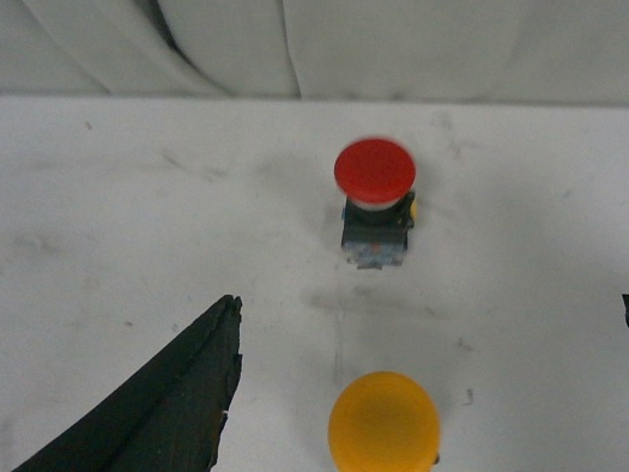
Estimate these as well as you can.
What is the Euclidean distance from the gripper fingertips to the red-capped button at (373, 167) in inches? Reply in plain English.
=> Straight-line range from the fingertips to the red-capped button at (373, 167): 5.0 in.
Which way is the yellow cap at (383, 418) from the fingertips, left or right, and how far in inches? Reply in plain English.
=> In the left-right direction, the yellow cap at (383, 418) is displaced from the claw by 0.2 in left.
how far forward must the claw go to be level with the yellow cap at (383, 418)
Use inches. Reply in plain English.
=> To be level with the yellow cap at (383, 418), the gripper must still advance 1.0 in.
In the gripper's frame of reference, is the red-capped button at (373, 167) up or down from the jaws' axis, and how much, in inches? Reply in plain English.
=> The up/down move of the end effector in its own frame that lines it up with the red-capped button at (373, 167) is 1.3 in down.
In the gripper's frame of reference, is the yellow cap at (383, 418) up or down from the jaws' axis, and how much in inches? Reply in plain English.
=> To bring the jaws onto the yellow cap at (383, 418) vertically in the wrist view, the gripper should travel 3.1 in down.
